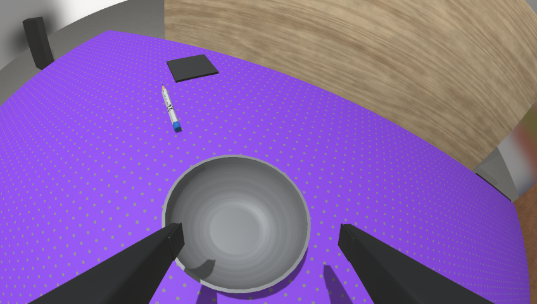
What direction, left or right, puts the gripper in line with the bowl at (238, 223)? For the bowl, it's left.
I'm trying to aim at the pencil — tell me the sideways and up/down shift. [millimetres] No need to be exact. Move the gripper 132 millimeters to the left and 95 millimeters up.
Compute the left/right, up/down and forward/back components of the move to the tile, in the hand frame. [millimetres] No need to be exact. You'd move 137 millimeters to the left, 186 millimeters up and 276 millimeters forward.
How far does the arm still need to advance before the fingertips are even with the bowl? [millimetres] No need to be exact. 85 millimeters from the fingertips.
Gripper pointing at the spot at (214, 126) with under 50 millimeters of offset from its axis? Nope.
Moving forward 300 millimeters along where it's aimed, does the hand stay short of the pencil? Nope.
